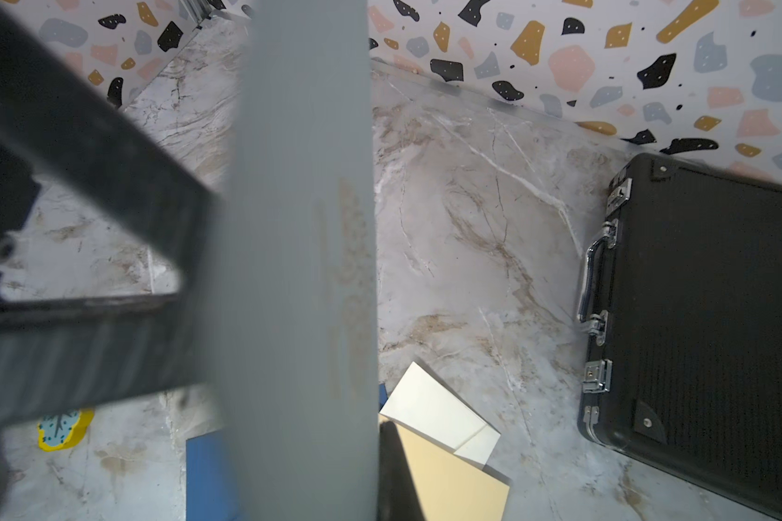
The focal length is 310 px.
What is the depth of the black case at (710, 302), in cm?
28.4
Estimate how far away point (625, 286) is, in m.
0.306
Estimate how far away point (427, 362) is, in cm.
34.9
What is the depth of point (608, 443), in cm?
26.9
